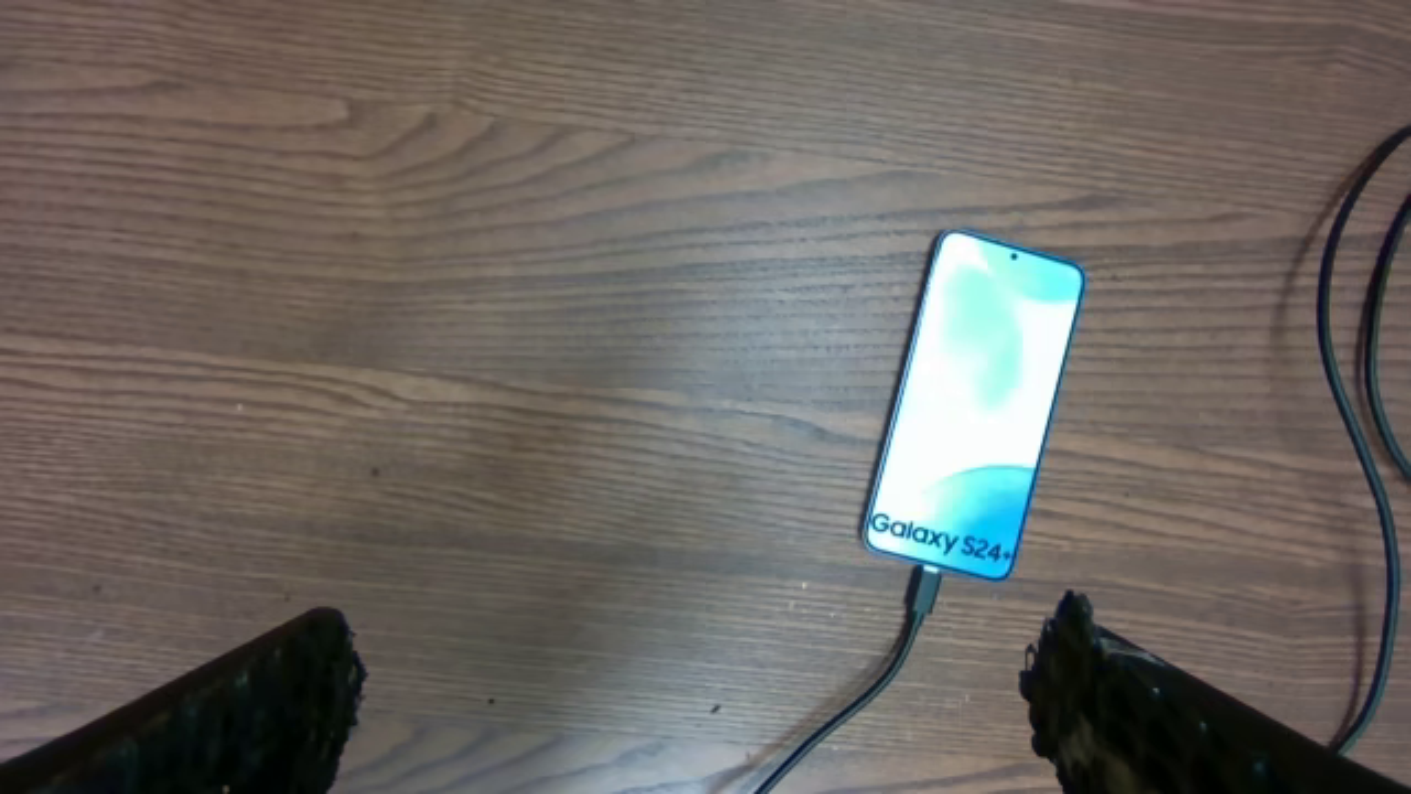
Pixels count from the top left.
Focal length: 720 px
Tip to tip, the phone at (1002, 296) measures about 0.156 m.
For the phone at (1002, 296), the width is 0.075 m.
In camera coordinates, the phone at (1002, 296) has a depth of 0.340 m.
